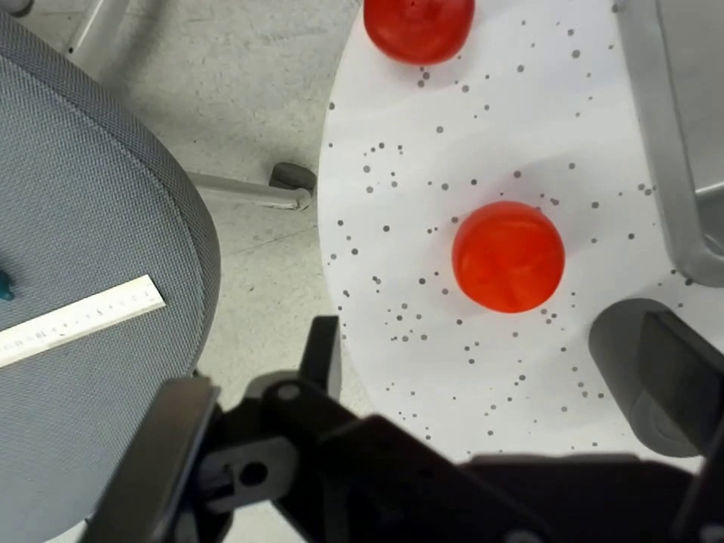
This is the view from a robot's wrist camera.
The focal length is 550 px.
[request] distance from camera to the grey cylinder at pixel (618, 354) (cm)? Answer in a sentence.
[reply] It's roughly 23.5 centimetres from the lens.
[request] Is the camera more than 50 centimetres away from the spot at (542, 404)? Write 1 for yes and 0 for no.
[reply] 0
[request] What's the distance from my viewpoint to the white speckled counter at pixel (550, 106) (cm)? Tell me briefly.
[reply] Maybe 23.5 centimetres.
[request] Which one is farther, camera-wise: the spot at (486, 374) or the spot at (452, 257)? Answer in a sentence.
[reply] It's the spot at (486, 374).
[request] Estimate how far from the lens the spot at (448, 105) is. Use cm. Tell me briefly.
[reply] 24.1 centimetres or so.
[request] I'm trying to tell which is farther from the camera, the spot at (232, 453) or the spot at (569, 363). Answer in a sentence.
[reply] That would be the spot at (569, 363).
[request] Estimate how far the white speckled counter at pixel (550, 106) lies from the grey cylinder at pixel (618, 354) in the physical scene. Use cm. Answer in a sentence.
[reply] It's about 11.2 centimetres.
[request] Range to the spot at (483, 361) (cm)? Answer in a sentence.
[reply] The camera is 28.1 centimetres from the spot at (483, 361).
